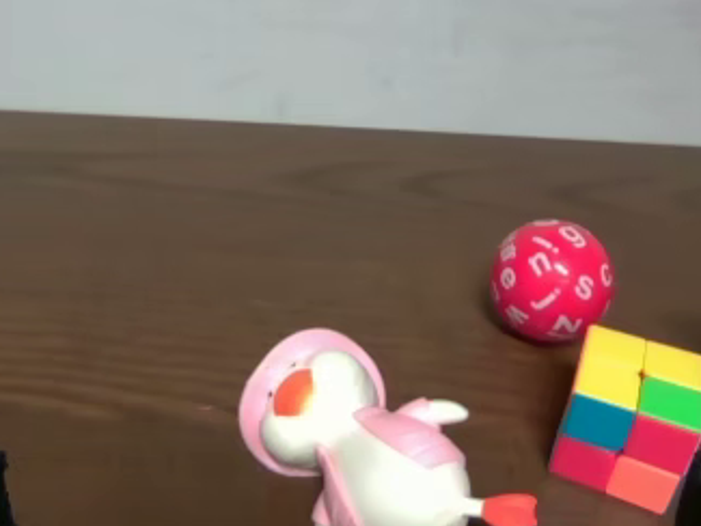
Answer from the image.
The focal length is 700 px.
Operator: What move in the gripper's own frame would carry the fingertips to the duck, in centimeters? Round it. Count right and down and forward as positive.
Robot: (+2, +12, +10)
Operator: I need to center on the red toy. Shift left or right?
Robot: right
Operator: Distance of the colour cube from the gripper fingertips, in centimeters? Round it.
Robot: 22
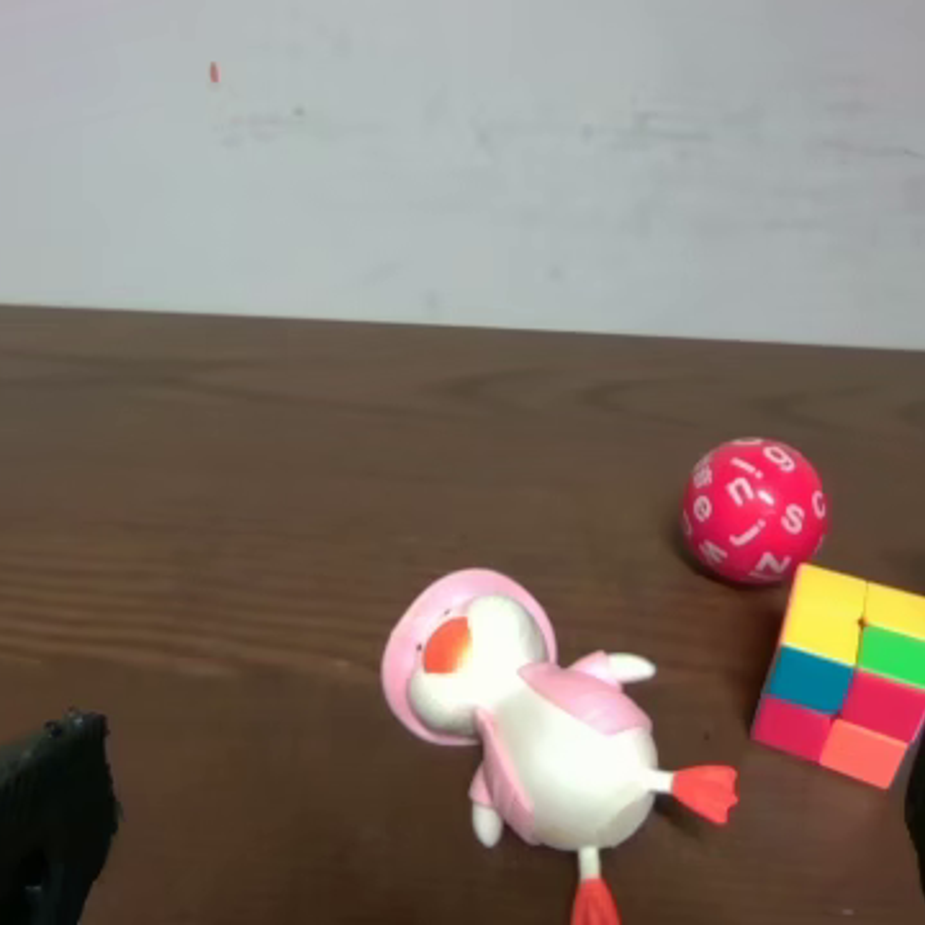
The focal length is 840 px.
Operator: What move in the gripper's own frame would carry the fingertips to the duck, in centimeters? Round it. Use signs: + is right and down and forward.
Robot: (+2, +12, +11)
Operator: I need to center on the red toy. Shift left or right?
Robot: right
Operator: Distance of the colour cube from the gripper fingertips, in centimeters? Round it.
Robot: 22
